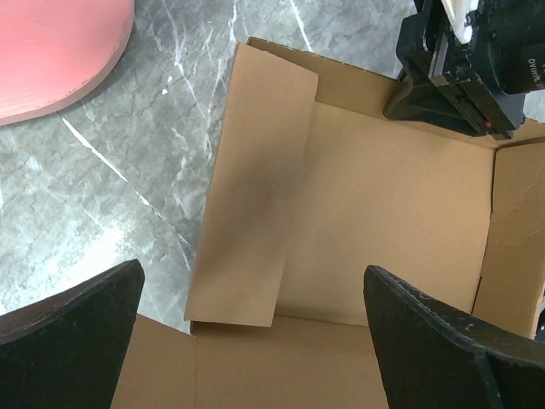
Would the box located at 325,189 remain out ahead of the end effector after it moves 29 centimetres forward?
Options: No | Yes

No

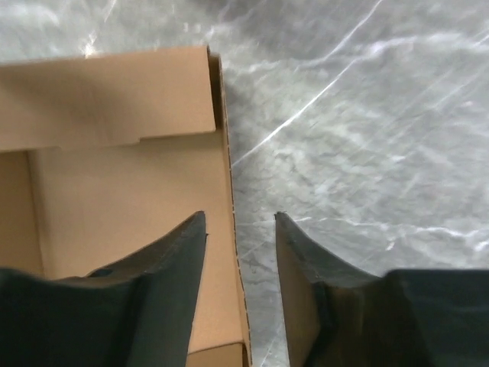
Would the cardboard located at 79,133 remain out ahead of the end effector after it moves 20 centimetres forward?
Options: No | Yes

No

